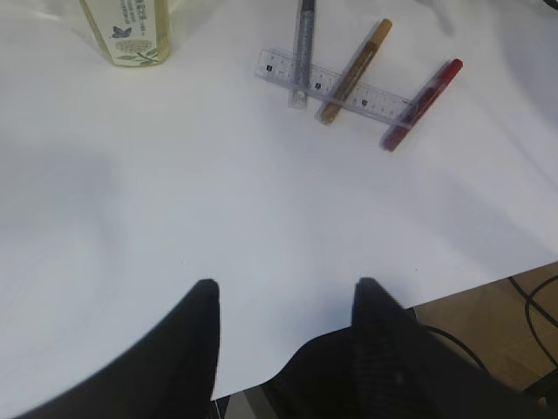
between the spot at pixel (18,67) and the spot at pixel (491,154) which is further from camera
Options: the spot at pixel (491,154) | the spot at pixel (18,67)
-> the spot at pixel (491,154)
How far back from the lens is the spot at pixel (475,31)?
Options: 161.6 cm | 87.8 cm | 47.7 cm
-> 47.7 cm
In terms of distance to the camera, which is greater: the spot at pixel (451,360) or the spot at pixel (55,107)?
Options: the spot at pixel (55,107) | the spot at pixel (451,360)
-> the spot at pixel (55,107)
